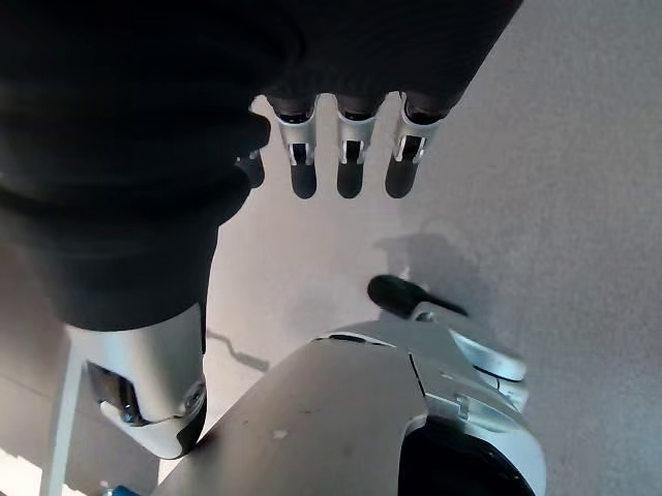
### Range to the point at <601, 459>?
54.8 centimeters.

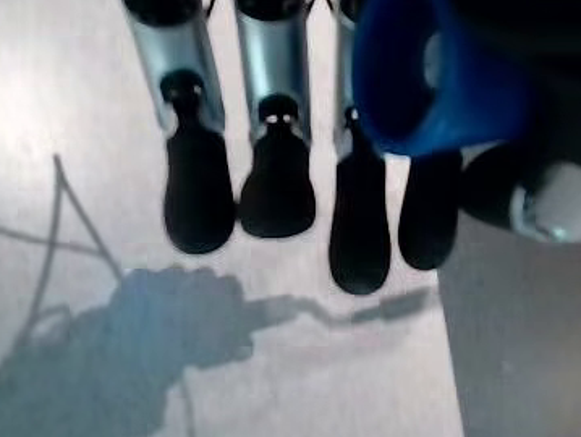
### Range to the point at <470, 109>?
7.6 centimeters.

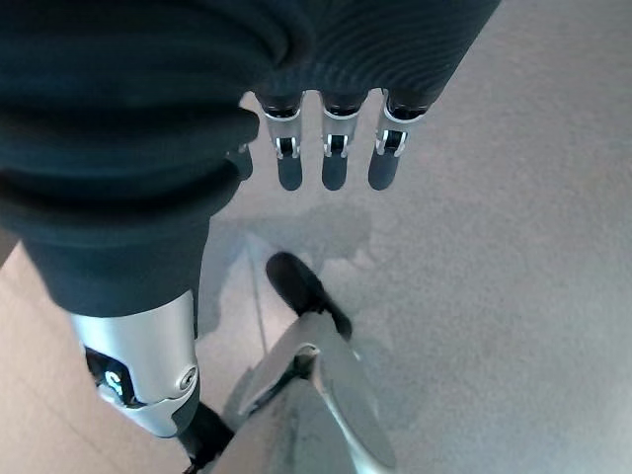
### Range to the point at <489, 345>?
50.7 centimeters.

